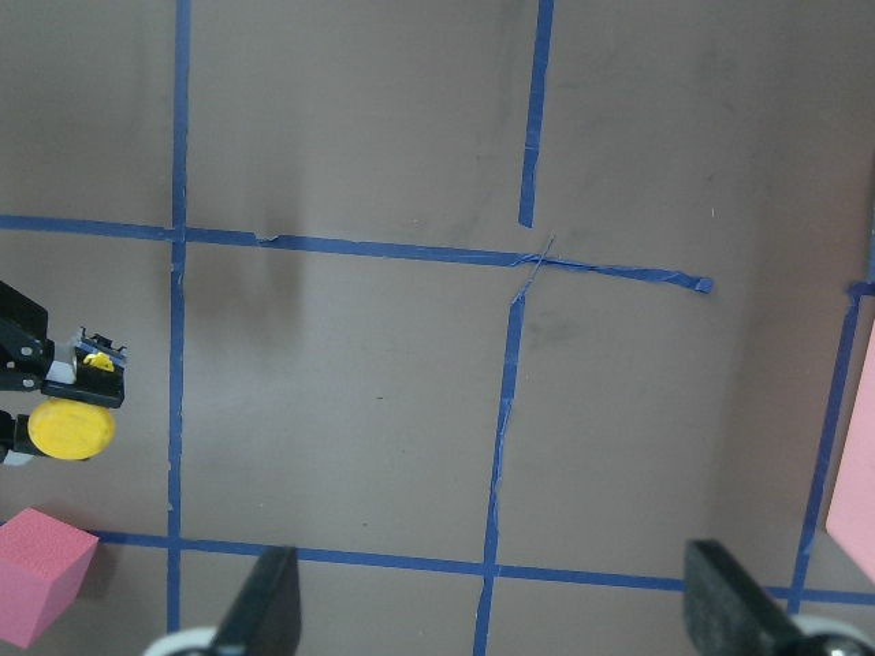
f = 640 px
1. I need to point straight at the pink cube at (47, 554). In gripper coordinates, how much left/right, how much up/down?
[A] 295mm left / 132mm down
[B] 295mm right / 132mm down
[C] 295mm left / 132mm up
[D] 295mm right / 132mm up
A
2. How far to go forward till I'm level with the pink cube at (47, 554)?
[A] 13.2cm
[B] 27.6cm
B
